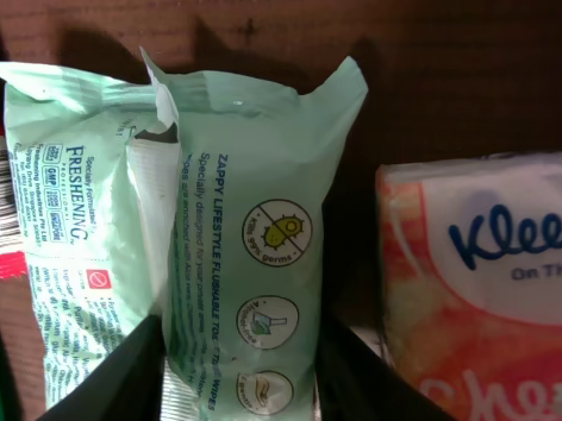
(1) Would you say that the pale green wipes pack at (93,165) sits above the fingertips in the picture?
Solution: yes
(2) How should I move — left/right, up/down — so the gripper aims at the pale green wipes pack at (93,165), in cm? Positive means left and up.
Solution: (2.7, 4.6)
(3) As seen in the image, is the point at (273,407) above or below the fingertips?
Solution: below
